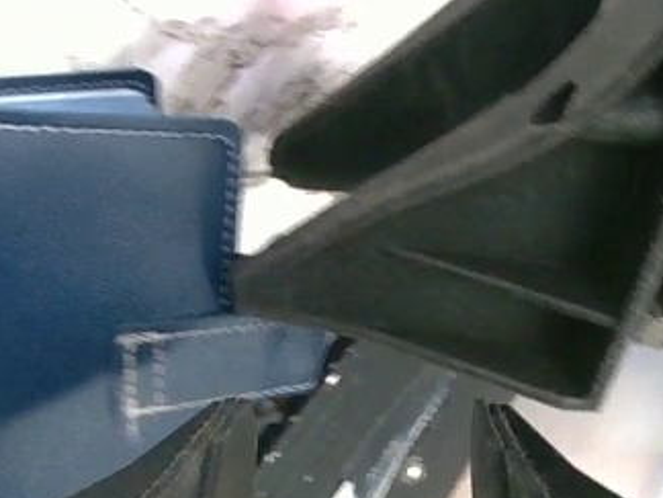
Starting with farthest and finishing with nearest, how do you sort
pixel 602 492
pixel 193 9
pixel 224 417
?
pixel 193 9 > pixel 224 417 > pixel 602 492

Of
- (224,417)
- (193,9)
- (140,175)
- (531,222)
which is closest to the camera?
(224,417)

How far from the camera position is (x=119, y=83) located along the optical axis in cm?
19.4

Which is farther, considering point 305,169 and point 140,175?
point 305,169

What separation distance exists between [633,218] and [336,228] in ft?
0.184

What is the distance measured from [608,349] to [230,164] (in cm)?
9.2

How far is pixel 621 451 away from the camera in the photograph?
0.617 meters

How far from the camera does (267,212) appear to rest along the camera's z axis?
0.247m

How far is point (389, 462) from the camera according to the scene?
12.85 inches

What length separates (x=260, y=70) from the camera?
235 mm

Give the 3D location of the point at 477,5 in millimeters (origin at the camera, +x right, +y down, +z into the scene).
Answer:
(34, -57, 190)

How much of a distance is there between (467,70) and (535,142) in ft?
0.230

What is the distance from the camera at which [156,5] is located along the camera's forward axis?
0.204 meters

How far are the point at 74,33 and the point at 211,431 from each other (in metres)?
0.106

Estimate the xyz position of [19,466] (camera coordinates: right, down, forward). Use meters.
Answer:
(-0.066, 0.046, 0.173)

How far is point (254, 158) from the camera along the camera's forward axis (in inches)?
9.44

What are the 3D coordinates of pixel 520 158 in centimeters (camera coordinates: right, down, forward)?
(3.2, -1.5, 13.6)

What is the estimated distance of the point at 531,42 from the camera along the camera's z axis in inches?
7.62

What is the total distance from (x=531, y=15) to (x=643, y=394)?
1.716 ft

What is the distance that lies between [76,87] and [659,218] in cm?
12.7

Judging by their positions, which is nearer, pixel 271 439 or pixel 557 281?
pixel 557 281

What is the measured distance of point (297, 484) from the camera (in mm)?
285

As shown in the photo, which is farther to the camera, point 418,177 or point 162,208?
point 162,208
